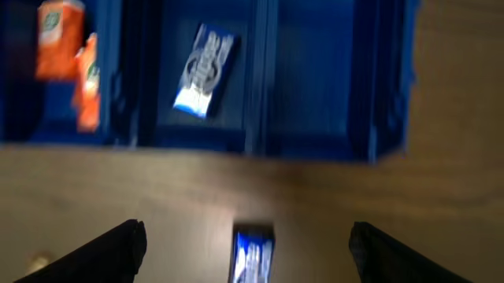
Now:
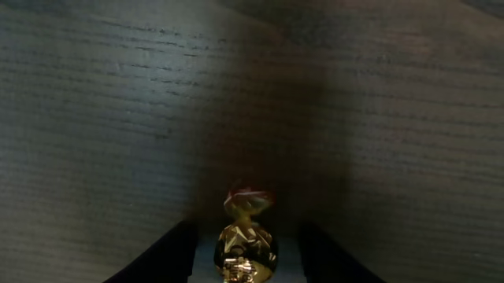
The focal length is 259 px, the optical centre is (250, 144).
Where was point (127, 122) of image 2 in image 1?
out of view
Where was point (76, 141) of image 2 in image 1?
out of view
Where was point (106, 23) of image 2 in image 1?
out of view
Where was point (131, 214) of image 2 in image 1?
out of view
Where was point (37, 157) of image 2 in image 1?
out of view
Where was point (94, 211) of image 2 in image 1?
out of view
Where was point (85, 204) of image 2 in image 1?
out of view
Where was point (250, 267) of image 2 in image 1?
out of view
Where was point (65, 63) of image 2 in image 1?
out of view
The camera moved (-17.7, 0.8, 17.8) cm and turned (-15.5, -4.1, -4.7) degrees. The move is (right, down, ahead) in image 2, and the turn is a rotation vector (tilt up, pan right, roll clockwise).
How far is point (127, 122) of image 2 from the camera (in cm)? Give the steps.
In image 1: out of view, so can't triangulate
Depth ≈ 8.7 cm
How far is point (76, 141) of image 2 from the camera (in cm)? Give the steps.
In image 1: out of view, so can't triangulate
Depth ≈ 9.0 cm
